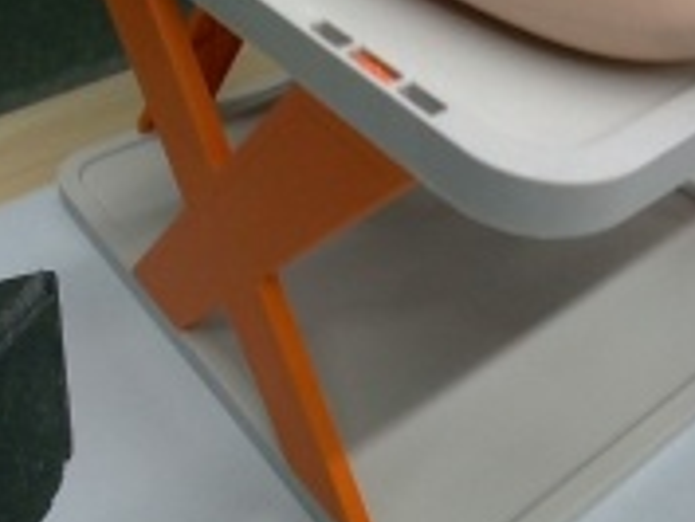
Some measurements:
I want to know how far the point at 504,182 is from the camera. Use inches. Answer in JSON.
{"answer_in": 5.6}
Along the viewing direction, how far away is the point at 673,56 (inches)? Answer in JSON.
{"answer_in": 6.2}
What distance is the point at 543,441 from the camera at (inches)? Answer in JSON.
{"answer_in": 11.8}
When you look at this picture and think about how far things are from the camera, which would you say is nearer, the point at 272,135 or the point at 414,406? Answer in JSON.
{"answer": "point at 272,135"}
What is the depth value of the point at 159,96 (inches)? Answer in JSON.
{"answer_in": 9.5}
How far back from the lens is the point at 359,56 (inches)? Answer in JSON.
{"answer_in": 6.4}
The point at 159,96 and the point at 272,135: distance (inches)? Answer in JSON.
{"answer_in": 2.3}
